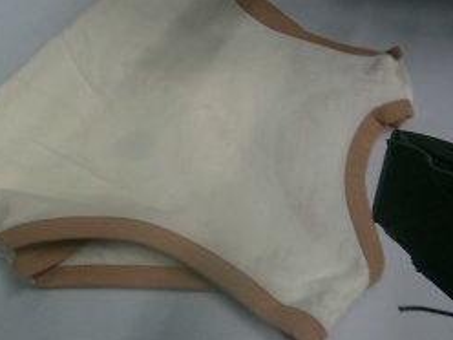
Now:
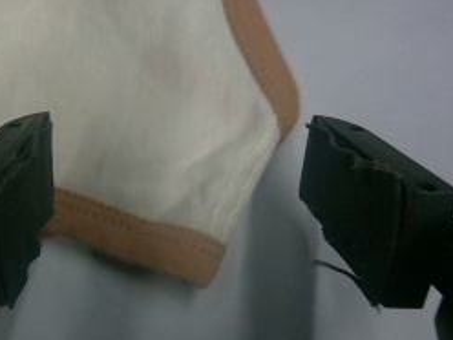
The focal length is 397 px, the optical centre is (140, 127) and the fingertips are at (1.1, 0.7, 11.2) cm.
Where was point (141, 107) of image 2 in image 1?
[288, 235]
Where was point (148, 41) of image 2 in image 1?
[298, 198]
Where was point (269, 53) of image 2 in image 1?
[370, 231]
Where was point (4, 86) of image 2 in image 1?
[206, 195]
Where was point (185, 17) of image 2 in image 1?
[322, 192]
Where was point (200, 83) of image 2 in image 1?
[325, 234]
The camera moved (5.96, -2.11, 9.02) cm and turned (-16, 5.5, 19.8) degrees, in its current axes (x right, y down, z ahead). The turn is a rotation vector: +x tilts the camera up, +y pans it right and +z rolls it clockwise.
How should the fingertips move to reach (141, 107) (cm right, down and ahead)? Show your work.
Same point in image 1: (288, 235)
Lens distortion: small
Corrected for the turn = (288, 235) rotated by (16, -5.5, -19.8) degrees = (252, 75)
Parallax in x = 252 − 141 = 111 px
Pixels from centre = 252 − 140 = 112 px
Depth = (focal length × move right − pixels from centre × move ahead) / parallax = (397 × 5.96 − 112 × 9.02) / 111 = (2366.12 − 1010.24) / 111 = 1355.88 / 111 = 12.2 cm
Right of the camera = (x − centre x) × depth / focal length = (141 − 140) × 12.2 / 397 = 0.0 cm
Down from the camera = (y − centre y) × depth / focal length = (107 − 127) × 12.2 / 397 = -0.6 cm
From the fingertips = (right, down, depth) − fingertips = (0.0, -0.6, 12.2) − (1.1, 0.7, 11.2) = (-1.1, -1.3, 1.0) cm
Between the fingers? maybe
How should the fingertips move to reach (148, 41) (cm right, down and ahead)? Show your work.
Same point in image 1: (298, 198)
Lens distortion: small
Corrected for the turn = (298, 198) rotated by (16, -5.5, -19.8) degrees = (252, 38)
Parallax in x = 252 − 148 = 104 px
Pixels from centre = 252 − 140 = 112 px
Depth = (focal length × move right − pixels from centre × move ahead) / parallax = (397 × 5.96 − 112 × 9.02) / 104 = (2366.12 − 1010.24) / 104 = 1355.88 / 104 = 13.0 cm
Right of the camera = (x − centre x) × depth / focal length = (148 − 140) × 13.0 / 397 = 0.3 cm
Down from the camera = (y − centre y) × depth / focal length = (41 − 127) × 13.0 / 397 = -2.8 cm
From the fingertips = (right, down, depth) − fingertips = (0.3, -2.8, 13.0) − (1.1, 0.7, 11.2) = (-0.8, -3.5, 1.8) cm
Between the fingers? no
